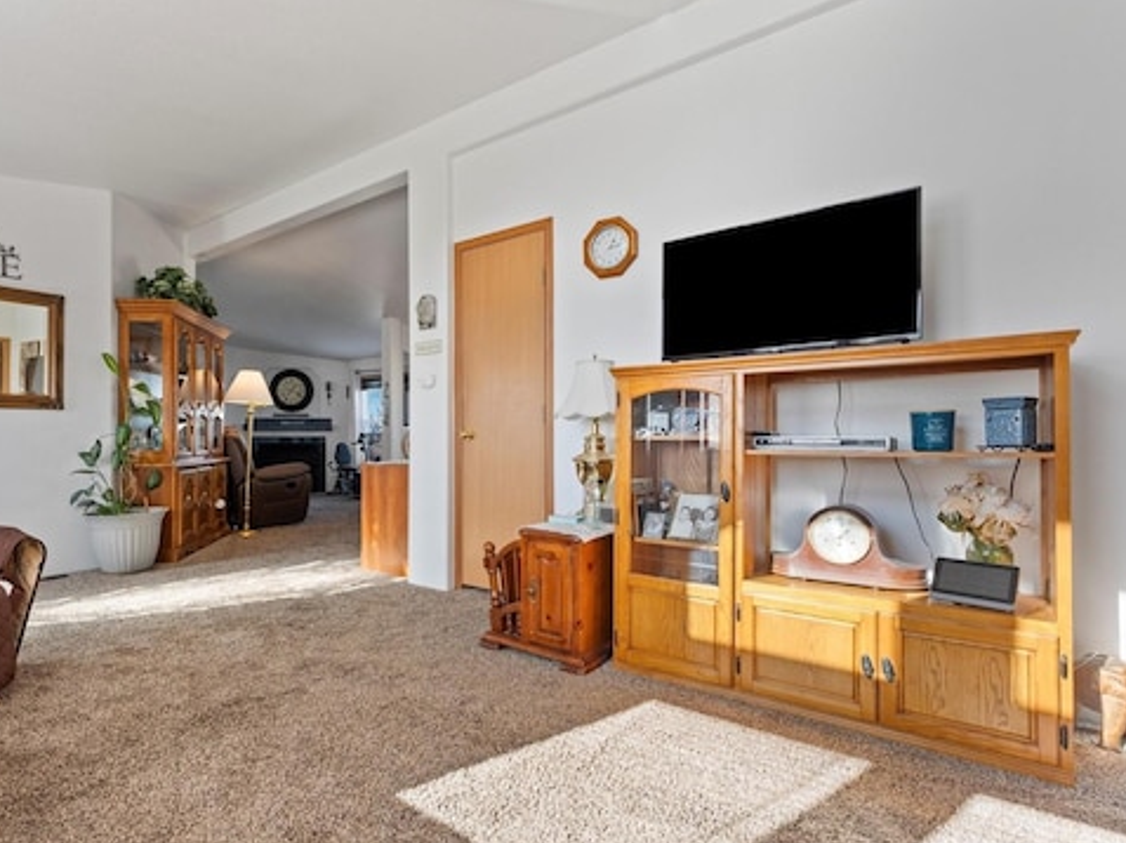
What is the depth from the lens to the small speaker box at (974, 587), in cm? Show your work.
Opposite edges: (931, 578), (1018, 589)
Real size parallel to the image plane ~ 25.2 cm
Size in pixels = sqrt((1018 - 931)**2 + (589 - 578)**2) = 88 px
Focal length ~ 650 px
Distance from the camera = focal length * real size / size in pixels = 650 * 25.2 / 88 = 186.1 cm
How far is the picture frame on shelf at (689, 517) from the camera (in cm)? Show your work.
Opposite edges: (667, 528), (718, 528)
Real size parallel to the image plane ~ 18.6 cm
Size in pixels = 718 - 667 = 51 px
Distance from the camera = focal length * real size / size in pixels = 650 * 18.6 / 51 = 237.1 cm
